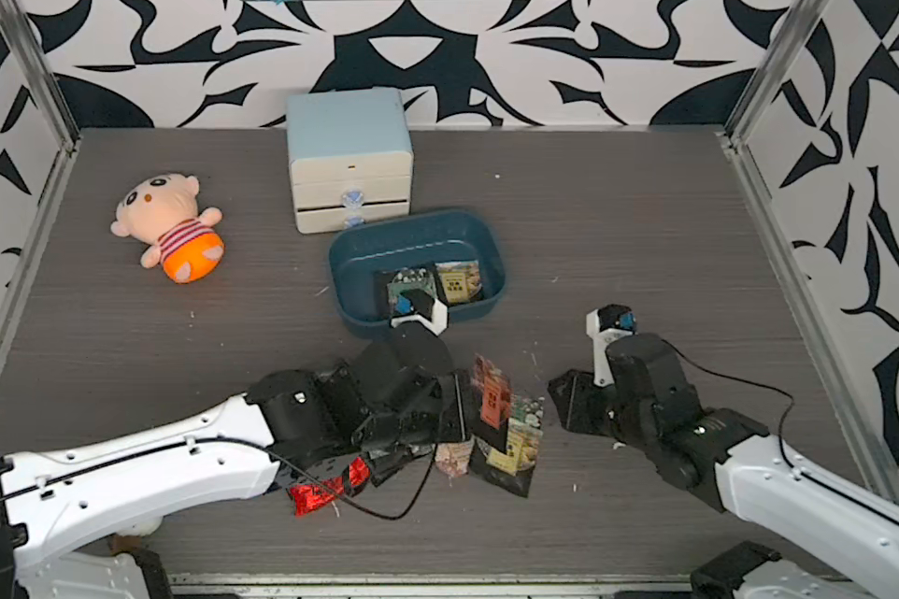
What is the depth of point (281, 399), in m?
0.552
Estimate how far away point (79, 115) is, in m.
1.238
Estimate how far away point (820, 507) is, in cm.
52.4
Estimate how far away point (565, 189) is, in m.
1.201
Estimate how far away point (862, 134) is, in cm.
96.4
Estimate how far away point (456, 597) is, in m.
0.787
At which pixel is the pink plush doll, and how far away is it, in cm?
(164, 213), 102.0 cm
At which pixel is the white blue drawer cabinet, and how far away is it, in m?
(351, 151), 0.986 m
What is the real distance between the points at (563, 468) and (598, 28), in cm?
66.2
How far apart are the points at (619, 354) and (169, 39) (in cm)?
82.2
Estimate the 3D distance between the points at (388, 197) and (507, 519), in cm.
46.1
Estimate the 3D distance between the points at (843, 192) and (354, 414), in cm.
82.0
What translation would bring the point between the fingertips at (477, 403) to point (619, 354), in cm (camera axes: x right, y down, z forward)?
13.0, -6.4, -5.7
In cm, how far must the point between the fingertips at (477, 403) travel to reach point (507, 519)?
18.7
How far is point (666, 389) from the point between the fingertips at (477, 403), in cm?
18.9
